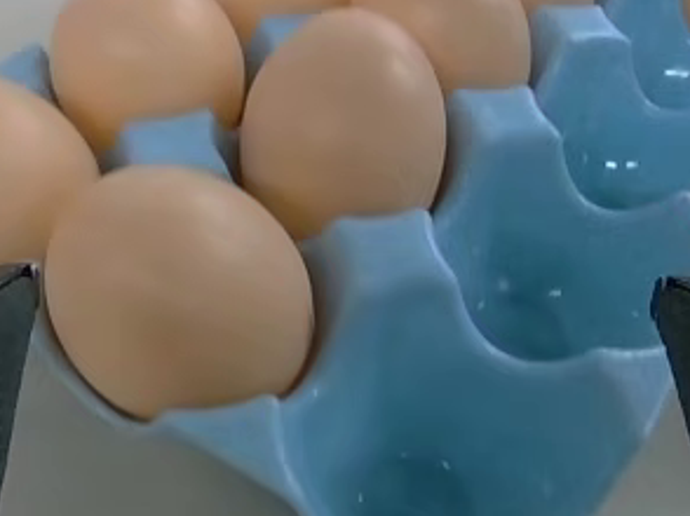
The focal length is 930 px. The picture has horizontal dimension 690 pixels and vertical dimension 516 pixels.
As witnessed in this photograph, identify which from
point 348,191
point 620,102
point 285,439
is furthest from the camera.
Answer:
point 620,102

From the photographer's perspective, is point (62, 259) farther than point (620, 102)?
No

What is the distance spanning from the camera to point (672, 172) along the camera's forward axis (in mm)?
207

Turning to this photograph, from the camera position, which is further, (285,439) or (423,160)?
(423,160)

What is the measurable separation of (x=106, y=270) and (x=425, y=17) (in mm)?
93

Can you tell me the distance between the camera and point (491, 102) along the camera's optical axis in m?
0.179

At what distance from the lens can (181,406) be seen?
0.133m

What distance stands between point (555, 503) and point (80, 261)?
7.7 cm

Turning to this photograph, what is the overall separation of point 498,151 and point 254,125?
0.045 metres

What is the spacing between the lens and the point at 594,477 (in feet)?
0.439

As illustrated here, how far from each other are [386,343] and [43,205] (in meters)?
0.062

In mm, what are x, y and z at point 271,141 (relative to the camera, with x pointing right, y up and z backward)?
(-14, 21, -168)

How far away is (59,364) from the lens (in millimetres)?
137

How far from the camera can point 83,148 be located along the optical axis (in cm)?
16.3

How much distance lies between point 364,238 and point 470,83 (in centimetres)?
5.9

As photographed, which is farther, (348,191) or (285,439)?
(348,191)

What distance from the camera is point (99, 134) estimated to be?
179 millimetres

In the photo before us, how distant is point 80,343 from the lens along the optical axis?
0.436ft

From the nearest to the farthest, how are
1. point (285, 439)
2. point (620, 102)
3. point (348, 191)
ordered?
point (285, 439)
point (348, 191)
point (620, 102)

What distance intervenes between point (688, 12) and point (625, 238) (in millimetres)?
104

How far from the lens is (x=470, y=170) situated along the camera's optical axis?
17.0 centimetres

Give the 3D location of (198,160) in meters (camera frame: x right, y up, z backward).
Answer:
(-0.027, 0.018, -0.166)

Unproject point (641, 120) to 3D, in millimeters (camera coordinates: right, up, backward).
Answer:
(66, 31, -211)
